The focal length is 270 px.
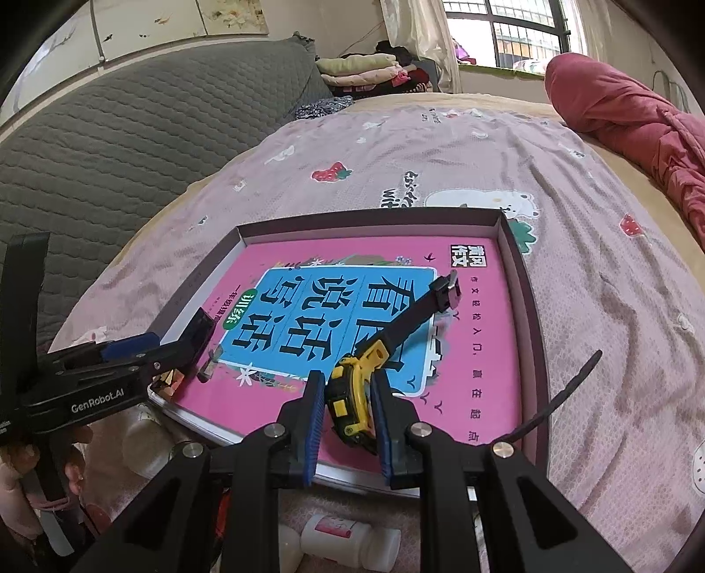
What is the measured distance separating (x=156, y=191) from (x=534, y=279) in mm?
870

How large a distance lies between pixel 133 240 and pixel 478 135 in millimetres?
822

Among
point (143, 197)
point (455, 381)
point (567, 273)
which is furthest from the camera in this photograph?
point (143, 197)

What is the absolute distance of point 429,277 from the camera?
0.692 ft

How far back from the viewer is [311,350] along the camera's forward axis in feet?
0.614

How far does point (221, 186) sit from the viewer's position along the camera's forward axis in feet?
1.744

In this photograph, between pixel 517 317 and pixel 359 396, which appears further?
pixel 517 317

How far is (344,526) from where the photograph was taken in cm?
10.3

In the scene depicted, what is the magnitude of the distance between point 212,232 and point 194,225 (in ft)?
0.321

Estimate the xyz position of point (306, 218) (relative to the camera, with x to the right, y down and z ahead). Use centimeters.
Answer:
(-4.8, -9.7, 28.1)

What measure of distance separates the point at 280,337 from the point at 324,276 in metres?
0.071

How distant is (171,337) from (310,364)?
161 mm

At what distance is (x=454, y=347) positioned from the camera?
16.3 centimetres

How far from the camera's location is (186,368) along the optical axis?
0.624 feet

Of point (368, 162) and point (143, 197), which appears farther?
point (143, 197)

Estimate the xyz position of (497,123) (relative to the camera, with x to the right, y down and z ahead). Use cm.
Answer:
(34.7, -43.6, 45.6)

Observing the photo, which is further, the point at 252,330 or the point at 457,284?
the point at 252,330

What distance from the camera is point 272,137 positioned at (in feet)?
2.176

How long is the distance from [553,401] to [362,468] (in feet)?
0.333

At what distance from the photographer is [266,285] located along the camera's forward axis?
0.255m

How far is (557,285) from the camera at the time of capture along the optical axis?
7.09 inches

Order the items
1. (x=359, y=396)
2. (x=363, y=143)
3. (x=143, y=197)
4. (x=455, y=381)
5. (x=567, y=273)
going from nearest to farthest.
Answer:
(x=359, y=396) < (x=455, y=381) < (x=567, y=273) < (x=363, y=143) < (x=143, y=197)

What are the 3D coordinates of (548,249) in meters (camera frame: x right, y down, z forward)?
(0.196, -0.058, 0.210)
